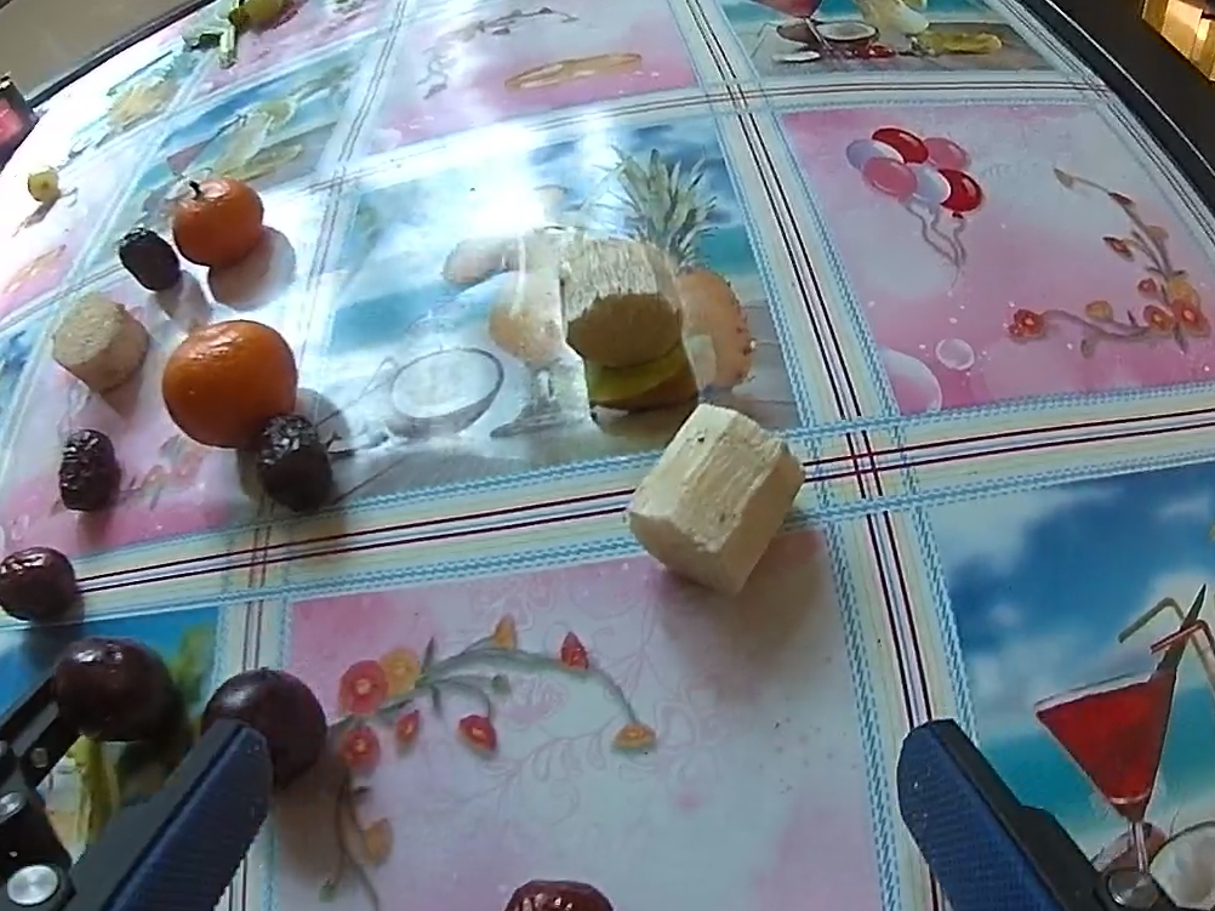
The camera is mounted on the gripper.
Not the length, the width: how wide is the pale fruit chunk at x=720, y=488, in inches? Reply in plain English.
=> The physical width of the pale fruit chunk at x=720, y=488 comes out to 1.0 in.
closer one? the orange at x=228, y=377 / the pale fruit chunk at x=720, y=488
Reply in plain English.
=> Measured from the camera, the closer of the orange at x=228, y=377 and the pale fruit chunk at x=720, y=488 is the pale fruit chunk.
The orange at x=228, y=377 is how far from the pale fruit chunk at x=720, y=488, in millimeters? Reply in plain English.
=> The pale fruit chunk at x=720, y=488 and the orange at x=228, y=377 are 121 mm apart.
